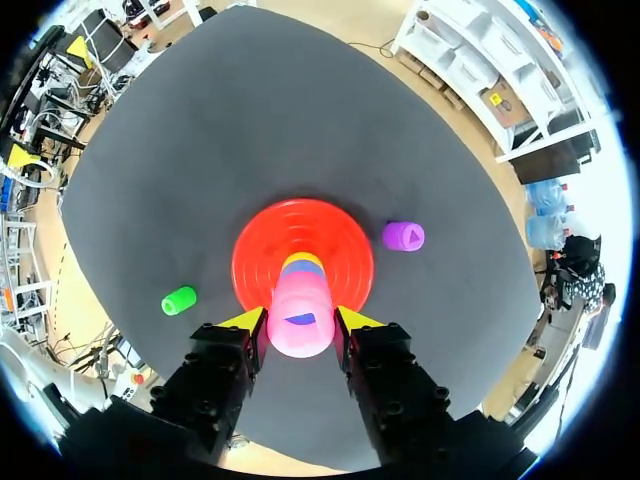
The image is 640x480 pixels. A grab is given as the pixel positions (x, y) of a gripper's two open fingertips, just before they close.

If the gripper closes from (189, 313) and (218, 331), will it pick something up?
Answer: No

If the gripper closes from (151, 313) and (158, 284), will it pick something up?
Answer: No

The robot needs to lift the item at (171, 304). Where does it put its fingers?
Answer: [[173, 283], [190, 314]]

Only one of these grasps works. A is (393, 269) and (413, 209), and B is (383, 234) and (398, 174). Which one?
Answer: A

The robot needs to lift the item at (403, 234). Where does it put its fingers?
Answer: [[398, 258], [400, 214]]

